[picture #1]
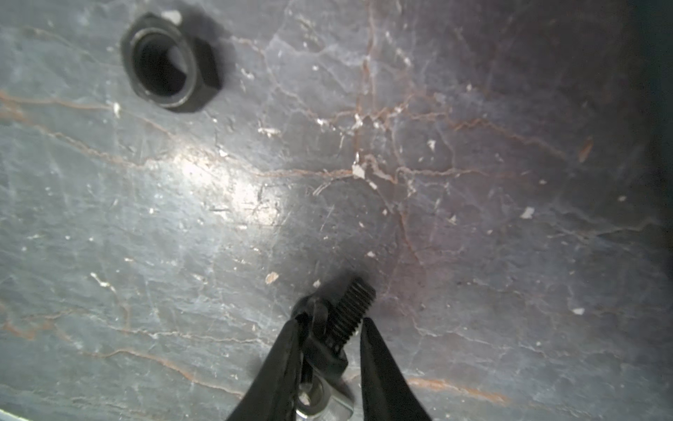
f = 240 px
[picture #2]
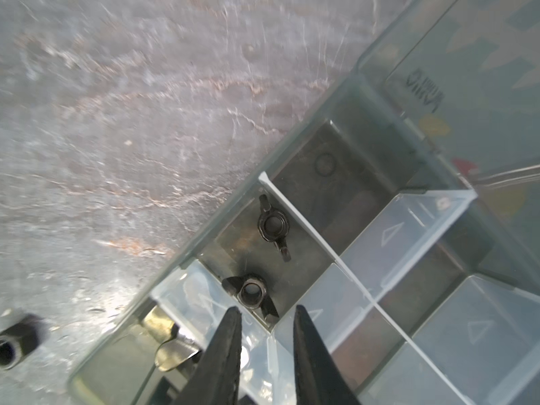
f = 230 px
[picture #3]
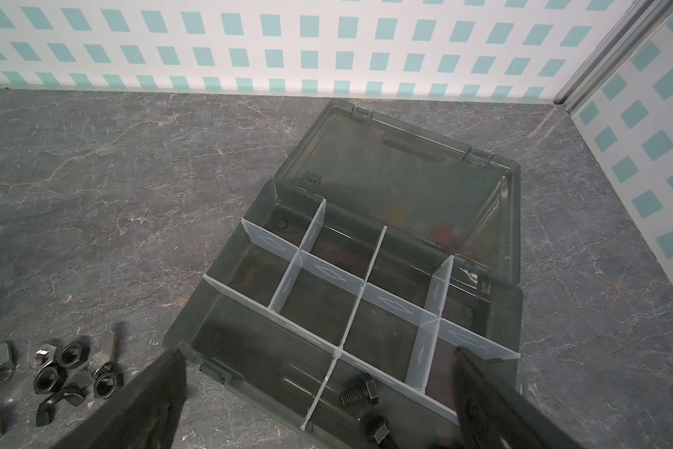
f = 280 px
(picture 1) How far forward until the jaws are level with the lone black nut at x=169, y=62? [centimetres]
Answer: 1.7 cm
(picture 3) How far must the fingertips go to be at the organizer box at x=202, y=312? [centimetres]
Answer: 24.0 cm
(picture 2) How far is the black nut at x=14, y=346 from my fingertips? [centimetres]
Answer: 17.1 cm
